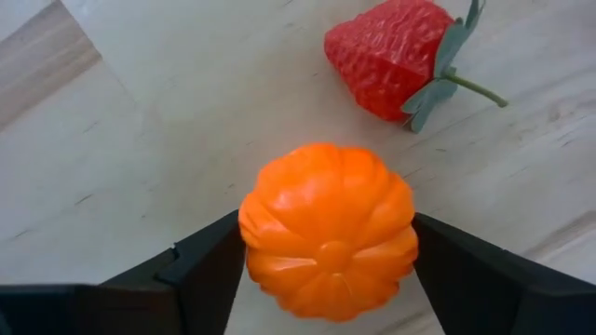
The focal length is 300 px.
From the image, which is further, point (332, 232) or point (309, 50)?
point (309, 50)

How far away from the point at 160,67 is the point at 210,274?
0.07 meters

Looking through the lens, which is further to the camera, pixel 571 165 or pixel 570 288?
pixel 571 165

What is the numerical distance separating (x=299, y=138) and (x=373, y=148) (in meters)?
0.03

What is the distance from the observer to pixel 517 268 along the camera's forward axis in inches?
2.56

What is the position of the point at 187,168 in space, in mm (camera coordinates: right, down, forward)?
(-40, 0, 106)

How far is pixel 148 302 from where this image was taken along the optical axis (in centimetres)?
4.8

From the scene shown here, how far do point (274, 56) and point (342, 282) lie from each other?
7.2cm

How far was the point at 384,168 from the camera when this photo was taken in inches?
3.23

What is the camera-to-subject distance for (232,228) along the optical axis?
0.09 meters

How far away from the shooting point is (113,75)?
0.10 meters

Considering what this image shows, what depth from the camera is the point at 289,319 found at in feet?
0.38

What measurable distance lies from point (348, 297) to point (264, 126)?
0.194 ft

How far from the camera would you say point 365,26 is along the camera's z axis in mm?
82

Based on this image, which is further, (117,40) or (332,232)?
(117,40)

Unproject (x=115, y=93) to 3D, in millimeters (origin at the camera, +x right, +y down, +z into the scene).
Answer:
(-63, -26, 102)

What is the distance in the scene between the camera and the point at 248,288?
114 mm

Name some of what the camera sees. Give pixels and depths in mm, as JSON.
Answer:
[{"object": "strawberry", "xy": [391, 57], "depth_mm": 75}, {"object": "orange pumpkin", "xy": [327, 244], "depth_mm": 76}]
